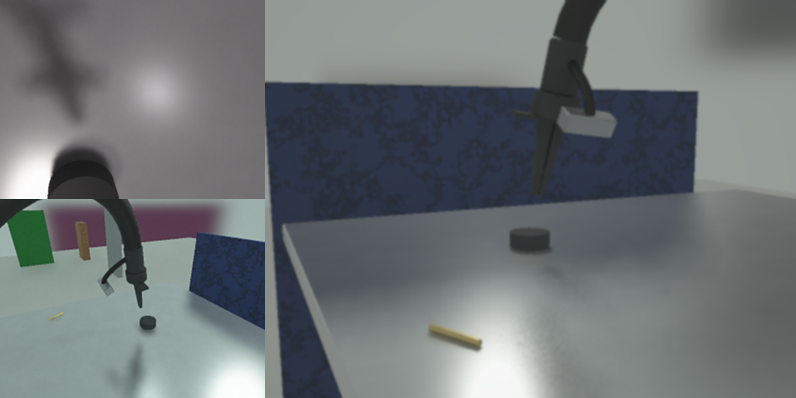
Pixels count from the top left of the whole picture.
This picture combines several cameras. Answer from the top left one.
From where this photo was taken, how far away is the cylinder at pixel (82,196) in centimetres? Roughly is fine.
18cm or so.

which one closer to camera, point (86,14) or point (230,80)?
That would be point (86,14).

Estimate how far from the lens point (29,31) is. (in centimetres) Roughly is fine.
That's 15cm.

